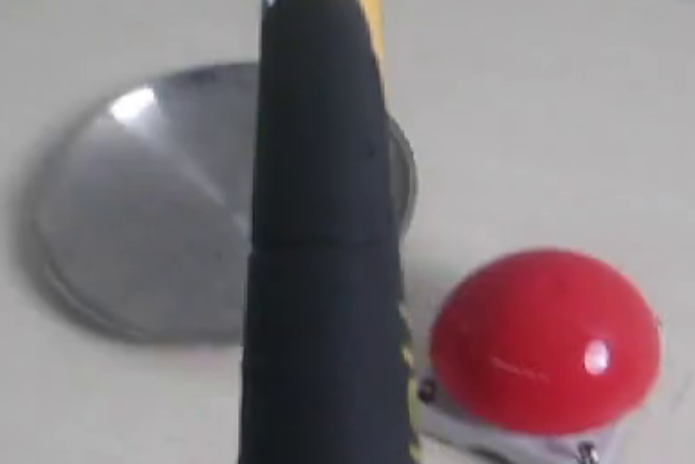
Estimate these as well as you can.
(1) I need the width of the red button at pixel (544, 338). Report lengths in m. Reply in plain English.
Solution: The physical width of the red button at pixel (544, 338) comes out to 0.088m.
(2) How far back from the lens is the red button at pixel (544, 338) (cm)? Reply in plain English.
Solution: The distance from the camera to the red button at pixel (544, 338) is 34.2cm.
